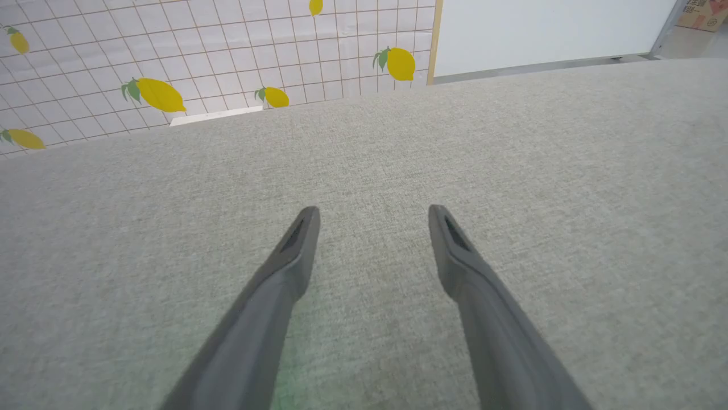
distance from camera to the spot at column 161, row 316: 0.10 meters
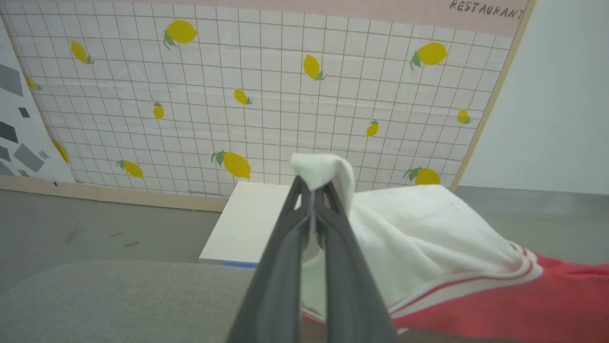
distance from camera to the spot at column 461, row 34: 0.52 meters
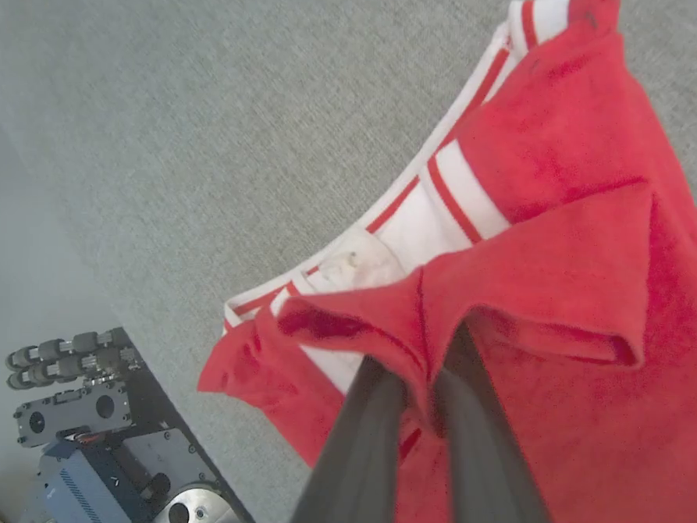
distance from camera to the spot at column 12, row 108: 0.24 meters
